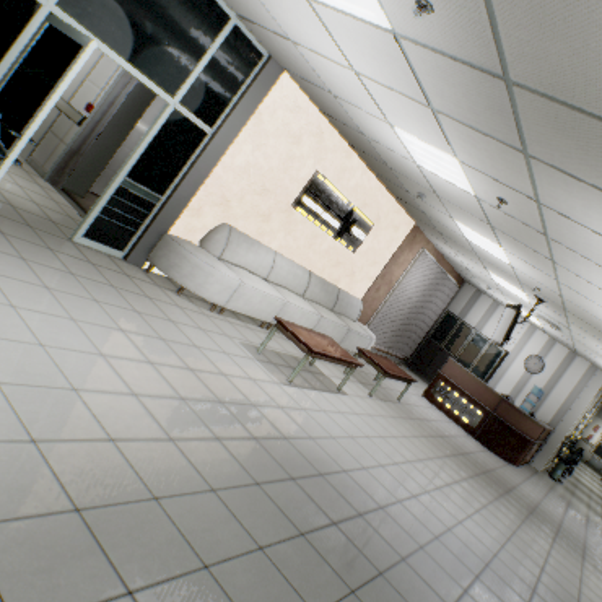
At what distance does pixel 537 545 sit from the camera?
7064mm

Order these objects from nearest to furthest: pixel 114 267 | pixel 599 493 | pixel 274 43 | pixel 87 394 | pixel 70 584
pixel 70 584
pixel 87 394
pixel 274 43
pixel 114 267
pixel 599 493

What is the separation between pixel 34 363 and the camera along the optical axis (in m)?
3.70

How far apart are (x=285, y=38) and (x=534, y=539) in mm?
7430

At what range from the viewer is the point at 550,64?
2.68 m

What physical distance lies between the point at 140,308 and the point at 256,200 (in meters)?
2.91

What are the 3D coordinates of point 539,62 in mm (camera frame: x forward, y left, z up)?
(2744, -1363, 1367)

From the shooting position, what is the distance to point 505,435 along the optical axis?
11587 millimetres

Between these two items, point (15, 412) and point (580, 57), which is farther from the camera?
point (15, 412)

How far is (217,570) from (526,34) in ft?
10.9

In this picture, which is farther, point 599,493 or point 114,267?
point 599,493

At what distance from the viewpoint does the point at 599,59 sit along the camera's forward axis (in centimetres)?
236

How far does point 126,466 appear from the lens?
129 inches

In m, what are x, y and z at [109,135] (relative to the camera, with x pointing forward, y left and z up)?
(8.67, 2.95, 2.64)

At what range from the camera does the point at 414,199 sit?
9.24m

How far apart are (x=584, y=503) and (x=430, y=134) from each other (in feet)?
43.0

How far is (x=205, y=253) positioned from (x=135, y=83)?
317 centimetres

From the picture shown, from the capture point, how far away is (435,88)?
13.4 feet

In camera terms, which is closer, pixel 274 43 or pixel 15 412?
pixel 15 412

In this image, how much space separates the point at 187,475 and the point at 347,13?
3.58 meters

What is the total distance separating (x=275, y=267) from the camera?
8.93m

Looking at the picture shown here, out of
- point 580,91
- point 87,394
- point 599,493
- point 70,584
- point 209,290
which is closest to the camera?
point 70,584

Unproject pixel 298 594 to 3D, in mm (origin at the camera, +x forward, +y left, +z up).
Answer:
(3121, -11, -1683)
